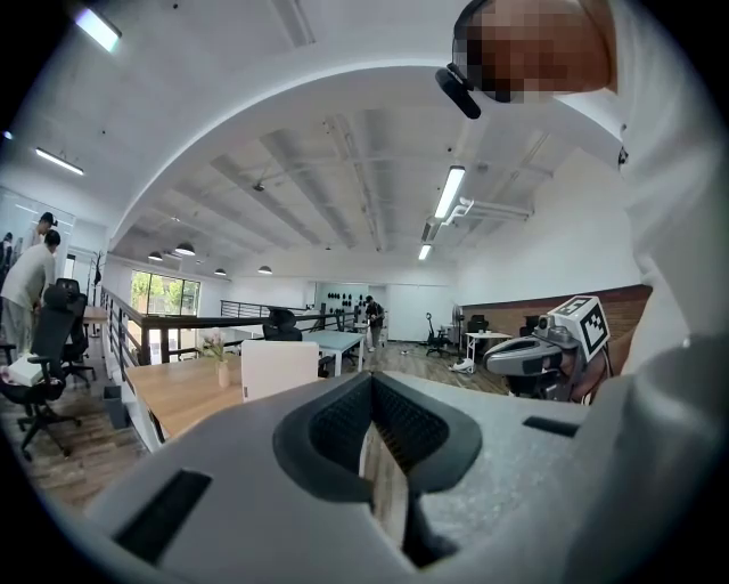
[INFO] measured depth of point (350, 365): 323.6 centimeters
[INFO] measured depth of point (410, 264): 595.3 centimeters
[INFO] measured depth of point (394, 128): 175.7 centimeters
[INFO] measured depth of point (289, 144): 215.3 centimeters
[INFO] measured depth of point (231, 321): 132.0 centimeters
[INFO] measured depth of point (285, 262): 638.2 centimeters
